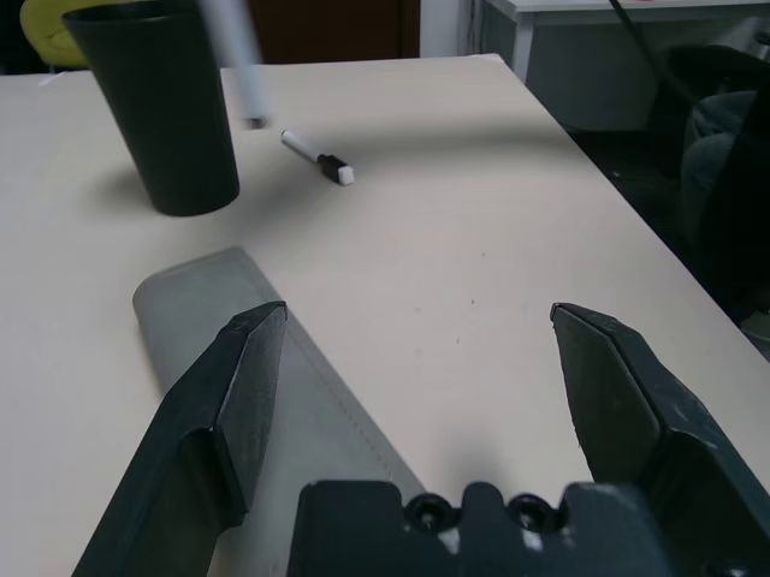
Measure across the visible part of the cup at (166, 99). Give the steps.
True size ~ 6.6 cm
Endpoints: (117, 123), (219, 74)
Apparent size = sqrt((219 - 117)**2 + (123 - 74)**2) = 113 px
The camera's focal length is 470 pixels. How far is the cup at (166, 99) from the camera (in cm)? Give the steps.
Distance from the camera = focal length * true size / apparent size = 470 * 6.6 / 113 = 27.5 cm
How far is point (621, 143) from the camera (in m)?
2.033
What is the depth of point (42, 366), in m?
0.209
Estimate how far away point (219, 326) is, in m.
0.191
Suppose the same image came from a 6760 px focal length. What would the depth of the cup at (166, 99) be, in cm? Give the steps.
Distance from the camera = focal length * true size / apparent size = 6760 * 6.6 / 113 = 394.8 cm
